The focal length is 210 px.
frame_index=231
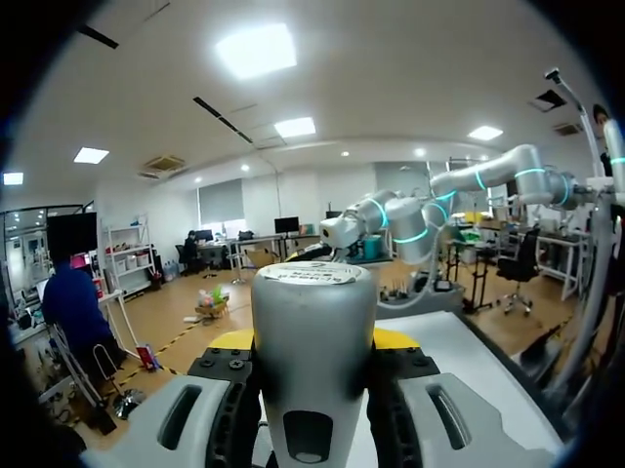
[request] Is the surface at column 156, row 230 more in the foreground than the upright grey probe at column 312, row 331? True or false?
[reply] false
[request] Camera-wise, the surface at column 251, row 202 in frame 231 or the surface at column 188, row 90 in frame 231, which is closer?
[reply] the surface at column 188, row 90 in frame 231
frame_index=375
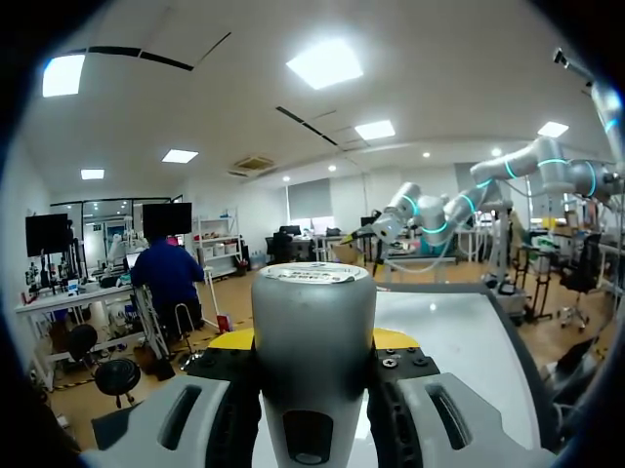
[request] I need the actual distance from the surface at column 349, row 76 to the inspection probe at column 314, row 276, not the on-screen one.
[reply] 2.34 meters
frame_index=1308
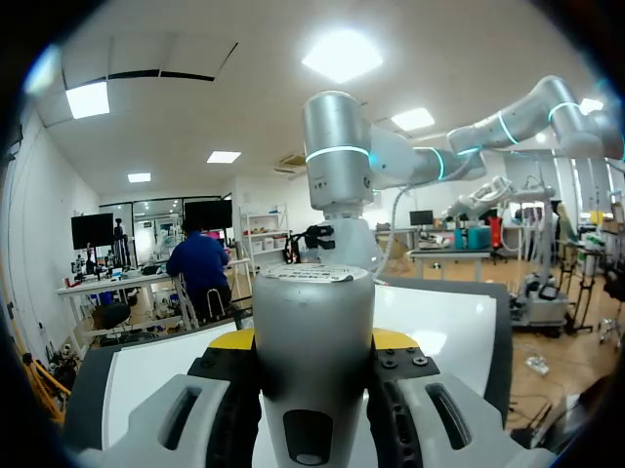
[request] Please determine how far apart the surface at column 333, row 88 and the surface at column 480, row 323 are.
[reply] 2.62 meters
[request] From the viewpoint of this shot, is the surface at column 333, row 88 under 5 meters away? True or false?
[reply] true
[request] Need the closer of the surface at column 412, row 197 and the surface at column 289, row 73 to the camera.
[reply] the surface at column 289, row 73
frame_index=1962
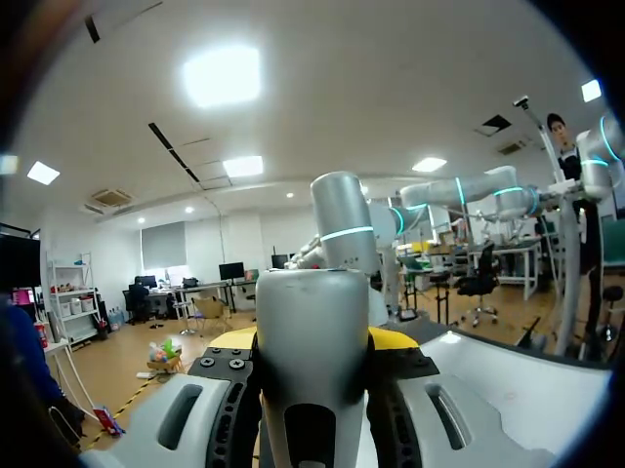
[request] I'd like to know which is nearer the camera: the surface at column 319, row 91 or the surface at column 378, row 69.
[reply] the surface at column 378, row 69
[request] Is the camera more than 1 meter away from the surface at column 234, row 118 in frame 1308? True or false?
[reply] true
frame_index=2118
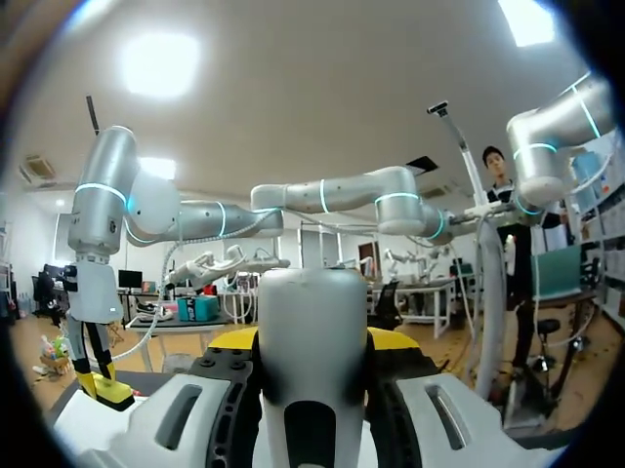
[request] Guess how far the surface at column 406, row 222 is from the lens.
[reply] 0.49 meters
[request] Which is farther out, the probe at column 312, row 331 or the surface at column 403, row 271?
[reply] the surface at column 403, row 271
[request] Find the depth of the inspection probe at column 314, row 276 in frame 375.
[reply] 0.08 meters
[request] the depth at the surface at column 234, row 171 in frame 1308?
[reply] 4.47 meters
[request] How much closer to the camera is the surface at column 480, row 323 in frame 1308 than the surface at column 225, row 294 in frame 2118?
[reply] 4.04 meters
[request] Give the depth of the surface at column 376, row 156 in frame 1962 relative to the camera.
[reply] 3.34 meters
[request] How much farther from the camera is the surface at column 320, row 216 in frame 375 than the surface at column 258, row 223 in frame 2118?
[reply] 5.09 meters
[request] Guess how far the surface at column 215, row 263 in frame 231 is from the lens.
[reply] 5.05 meters
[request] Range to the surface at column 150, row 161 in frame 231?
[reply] 2.69 meters
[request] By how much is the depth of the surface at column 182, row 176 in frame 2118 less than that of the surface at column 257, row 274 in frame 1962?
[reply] 1.96 meters
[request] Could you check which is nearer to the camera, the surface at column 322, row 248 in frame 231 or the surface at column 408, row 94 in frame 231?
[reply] the surface at column 322, row 248 in frame 231
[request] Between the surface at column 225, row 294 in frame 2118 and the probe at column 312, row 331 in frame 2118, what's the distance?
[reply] 4.95 meters
